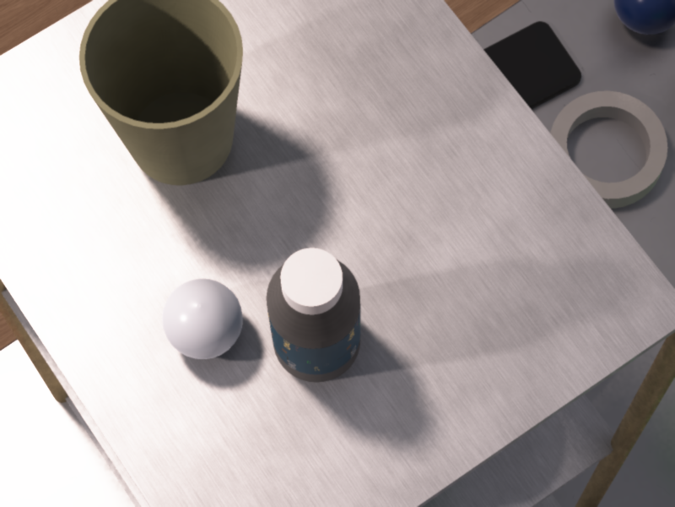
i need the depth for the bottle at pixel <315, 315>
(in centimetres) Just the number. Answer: 85.5
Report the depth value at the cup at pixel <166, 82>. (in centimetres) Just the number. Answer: 97.9
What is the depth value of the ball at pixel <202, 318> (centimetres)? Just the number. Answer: 90.4
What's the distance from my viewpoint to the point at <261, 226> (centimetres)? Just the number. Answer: 96.6
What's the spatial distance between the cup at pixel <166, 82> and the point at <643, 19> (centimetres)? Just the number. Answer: 74.0
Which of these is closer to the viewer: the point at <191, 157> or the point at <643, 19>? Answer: point at <191, 157>
